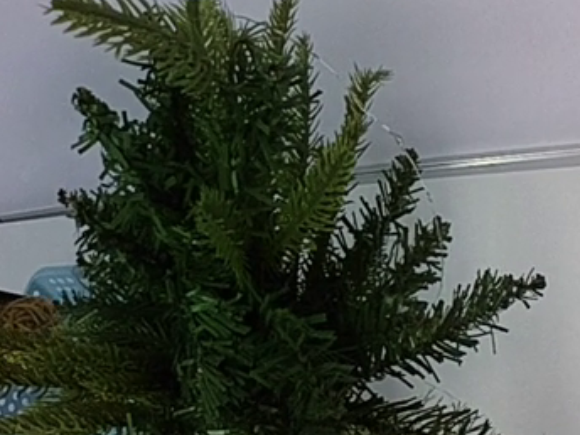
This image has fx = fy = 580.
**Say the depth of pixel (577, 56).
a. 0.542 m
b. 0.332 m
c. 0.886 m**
a

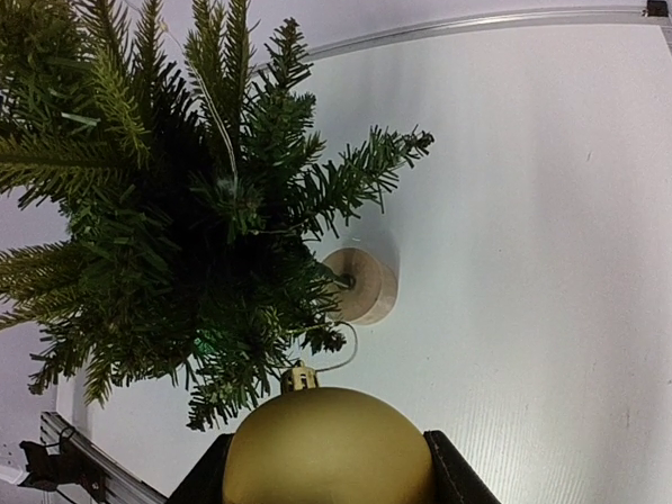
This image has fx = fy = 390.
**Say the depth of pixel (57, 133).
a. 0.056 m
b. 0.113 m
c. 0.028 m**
b

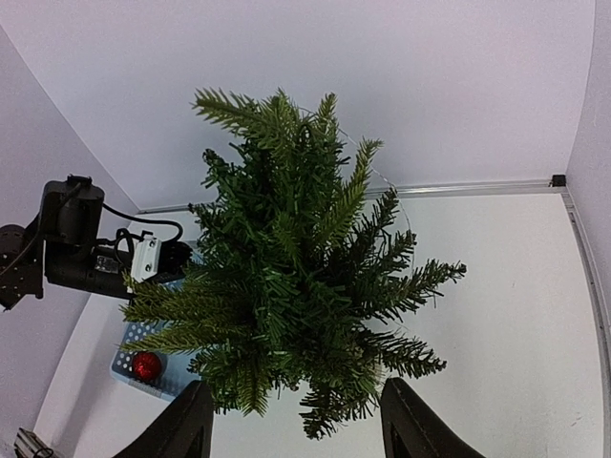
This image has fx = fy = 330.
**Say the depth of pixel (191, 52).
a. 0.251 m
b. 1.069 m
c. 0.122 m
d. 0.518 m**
d

